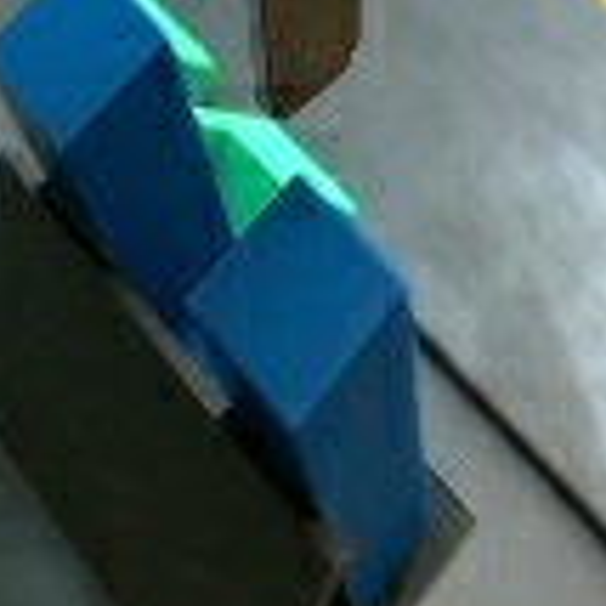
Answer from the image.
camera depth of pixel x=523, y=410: 40 centimetres
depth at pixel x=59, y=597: 21 centimetres
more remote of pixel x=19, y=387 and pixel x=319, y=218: Pixel x=19, y=387
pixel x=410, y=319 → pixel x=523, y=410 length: 25 centimetres
